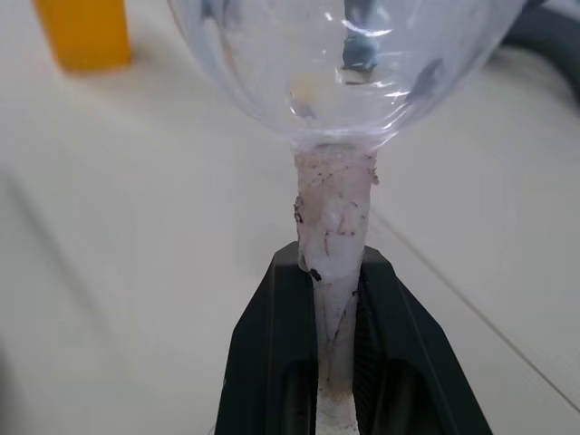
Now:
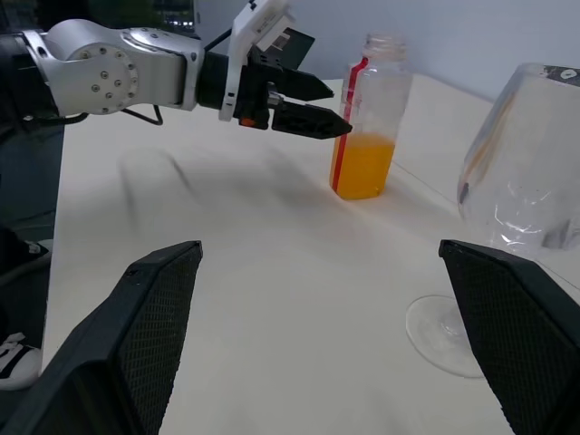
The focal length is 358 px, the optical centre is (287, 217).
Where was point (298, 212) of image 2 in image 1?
out of view
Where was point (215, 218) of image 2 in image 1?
out of view
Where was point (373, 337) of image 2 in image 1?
[42, 317]
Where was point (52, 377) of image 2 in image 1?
on the gripper
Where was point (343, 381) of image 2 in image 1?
out of view
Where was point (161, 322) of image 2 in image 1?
on the gripper
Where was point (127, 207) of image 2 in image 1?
out of view
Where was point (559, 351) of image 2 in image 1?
on the gripper
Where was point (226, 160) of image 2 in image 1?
out of view
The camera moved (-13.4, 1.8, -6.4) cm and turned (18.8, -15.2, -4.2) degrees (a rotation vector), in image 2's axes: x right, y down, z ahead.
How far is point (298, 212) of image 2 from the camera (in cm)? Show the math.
Match in image 1: out of view, so can't triangulate
Depth ~ 34.1 cm
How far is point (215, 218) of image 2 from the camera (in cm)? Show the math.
Match in image 1: out of view, so can't triangulate
Depth ~ 32.3 cm
